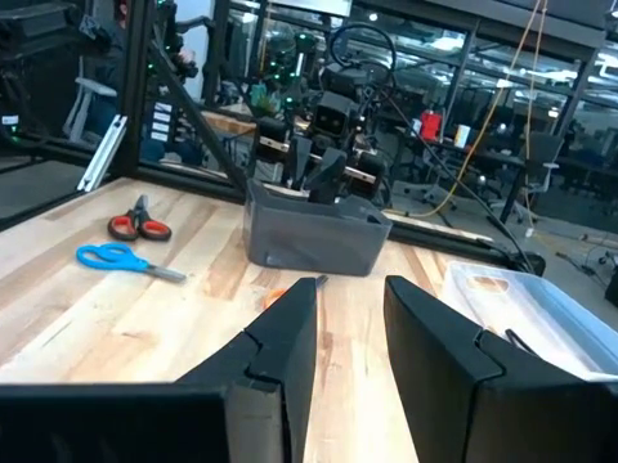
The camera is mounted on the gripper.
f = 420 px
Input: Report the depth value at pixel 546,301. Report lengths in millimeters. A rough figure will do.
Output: 622 millimetres.
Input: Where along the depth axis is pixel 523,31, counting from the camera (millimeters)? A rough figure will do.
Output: 3657 millimetres.
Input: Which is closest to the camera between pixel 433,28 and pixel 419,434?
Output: Pixel 419,434.
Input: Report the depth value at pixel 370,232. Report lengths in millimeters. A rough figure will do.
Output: 563 millimetres.
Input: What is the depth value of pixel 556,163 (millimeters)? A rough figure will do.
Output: 4065 millimetres.
